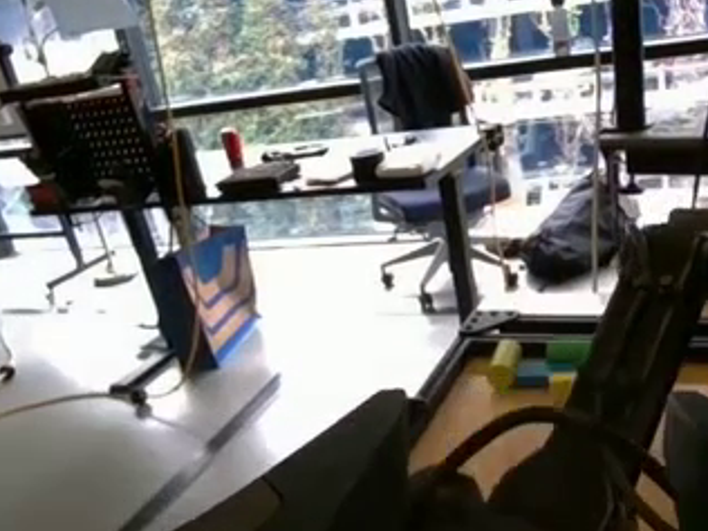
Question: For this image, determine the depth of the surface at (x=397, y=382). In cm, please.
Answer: 266.6

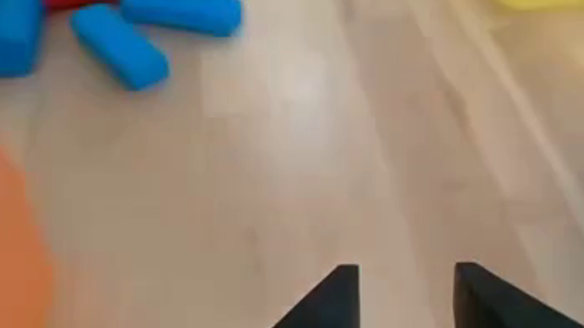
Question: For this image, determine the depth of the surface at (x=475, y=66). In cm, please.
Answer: 33.7

